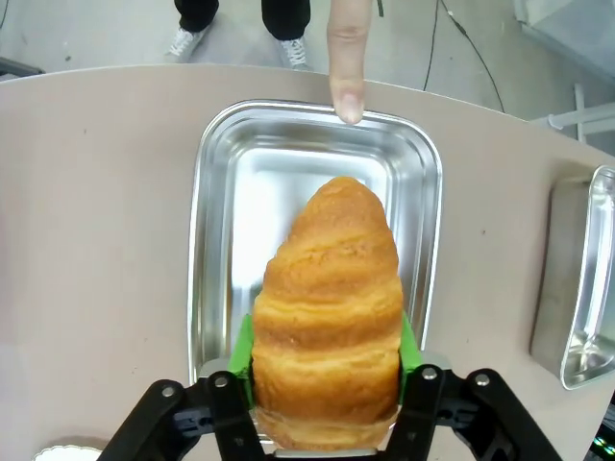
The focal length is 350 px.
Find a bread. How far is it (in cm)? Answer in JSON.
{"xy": [330, 302], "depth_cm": 10.6}
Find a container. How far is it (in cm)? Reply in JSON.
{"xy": [573, 261], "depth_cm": 20.7}
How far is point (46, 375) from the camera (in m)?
0.209
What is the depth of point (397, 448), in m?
0.071
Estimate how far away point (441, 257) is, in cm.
23.7
